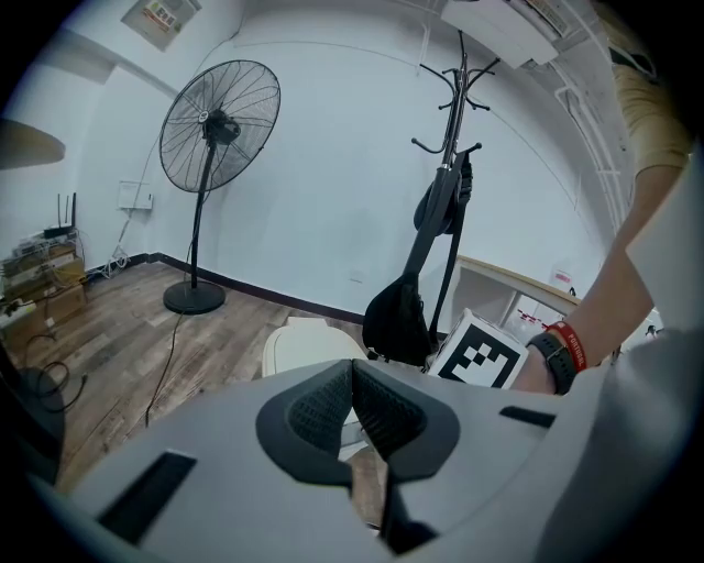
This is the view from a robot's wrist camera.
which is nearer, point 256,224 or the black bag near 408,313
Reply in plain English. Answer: Comparing how far point 256,224 and the black bag near 408,313 are from the camera, the nearer is the black bag near 408,313.
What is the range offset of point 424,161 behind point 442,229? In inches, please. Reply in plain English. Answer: The additional distance from the camera to point 424,161, beyond point 442,229, is 17.8 inches.
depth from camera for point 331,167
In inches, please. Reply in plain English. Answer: The distance between the lens and point 331,167 is 40.9 inches.
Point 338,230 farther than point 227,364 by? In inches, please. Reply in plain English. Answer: The offset in depth of point 338,230 relative to point 227,364 is 22.1 inches.
